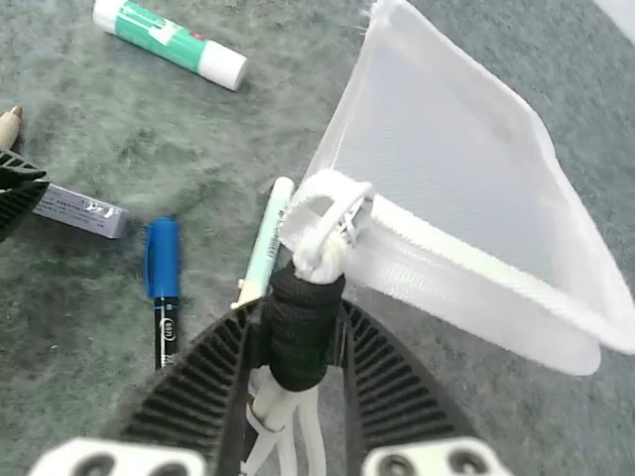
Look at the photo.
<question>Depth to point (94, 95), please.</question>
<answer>~26.3 cm</answer>
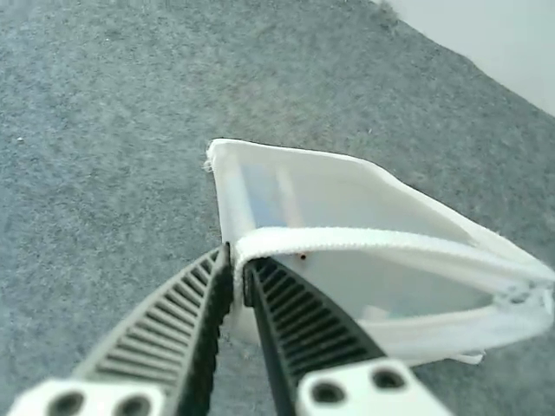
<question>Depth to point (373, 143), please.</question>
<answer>~34.7 cm</answer>
